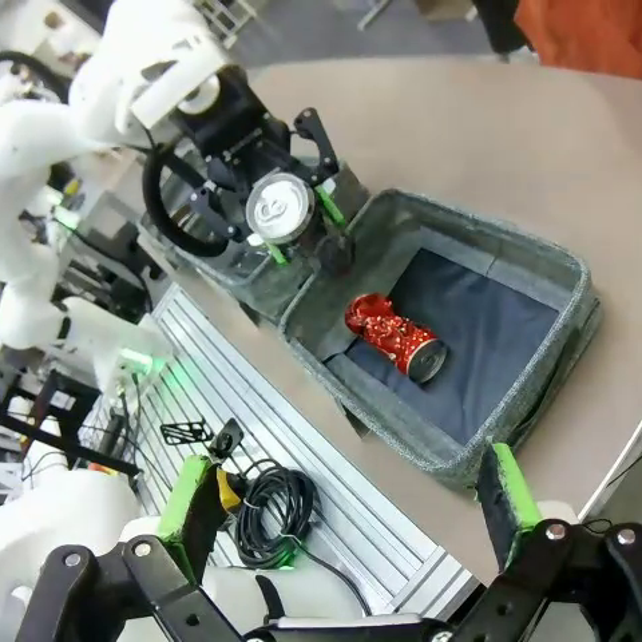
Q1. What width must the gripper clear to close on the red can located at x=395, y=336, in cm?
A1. 4.5 centimetres

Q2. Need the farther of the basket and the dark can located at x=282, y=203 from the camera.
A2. the basket

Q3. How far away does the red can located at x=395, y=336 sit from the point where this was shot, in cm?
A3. 49.7 centimetres

